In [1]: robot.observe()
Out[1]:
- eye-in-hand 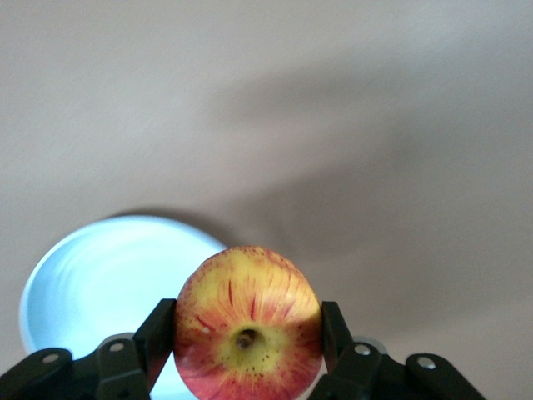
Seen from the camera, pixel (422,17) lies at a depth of 24.4 centimeters.
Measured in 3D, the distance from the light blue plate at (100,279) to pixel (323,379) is 25.4 centimeters.
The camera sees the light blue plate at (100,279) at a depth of 28.3 centimeters.
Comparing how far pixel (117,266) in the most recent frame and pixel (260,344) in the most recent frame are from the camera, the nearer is pixel (260,344) in the most recent frame.
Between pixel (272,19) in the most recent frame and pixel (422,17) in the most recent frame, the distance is 11.5 centimeters.
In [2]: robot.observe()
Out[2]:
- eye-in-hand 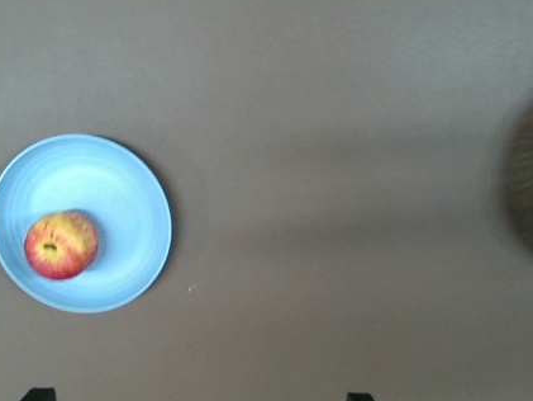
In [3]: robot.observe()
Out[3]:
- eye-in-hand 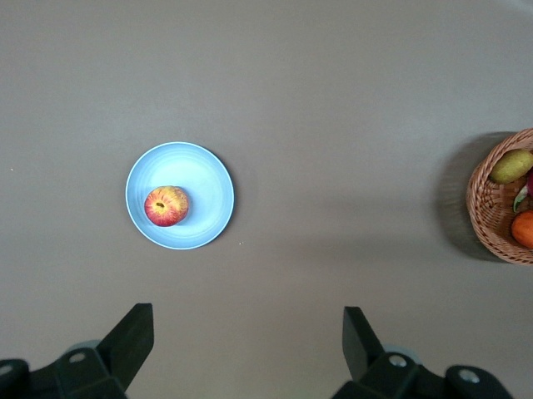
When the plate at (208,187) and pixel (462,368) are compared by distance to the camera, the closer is pixel (462,368).
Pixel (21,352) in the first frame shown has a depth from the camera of 30.3 centimeters.
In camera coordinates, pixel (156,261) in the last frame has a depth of 63.0 centimeters.
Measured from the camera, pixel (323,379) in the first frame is 8.9 centimeters away.
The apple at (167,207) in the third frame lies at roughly 54.9 centimeters from the camera.
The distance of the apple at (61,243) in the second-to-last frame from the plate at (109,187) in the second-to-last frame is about 8.7 centimeters.
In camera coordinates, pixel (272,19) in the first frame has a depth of 23.8 centimeters.
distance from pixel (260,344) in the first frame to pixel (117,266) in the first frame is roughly 19.6 centimeters
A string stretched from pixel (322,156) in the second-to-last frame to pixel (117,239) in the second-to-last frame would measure 25.0 centimeters.
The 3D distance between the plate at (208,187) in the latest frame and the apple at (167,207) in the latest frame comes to 9.1 centimeters.
